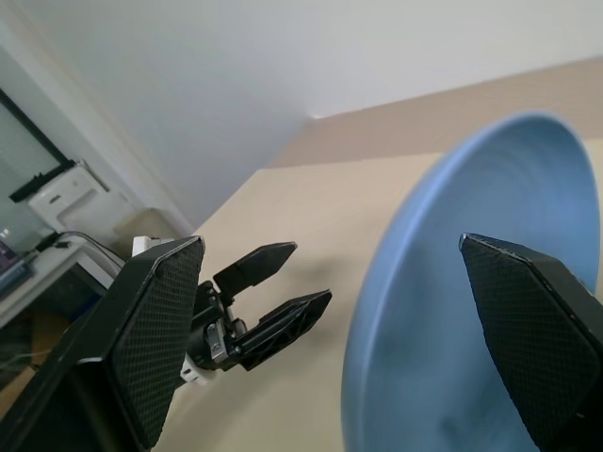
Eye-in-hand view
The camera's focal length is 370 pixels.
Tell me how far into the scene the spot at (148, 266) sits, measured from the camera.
Maybe 72 mm.
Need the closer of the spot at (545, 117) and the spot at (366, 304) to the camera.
That would be the spot at (366, 304).
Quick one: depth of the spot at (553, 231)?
I'd estimate 168 mm.
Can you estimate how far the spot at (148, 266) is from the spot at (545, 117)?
~149 mm
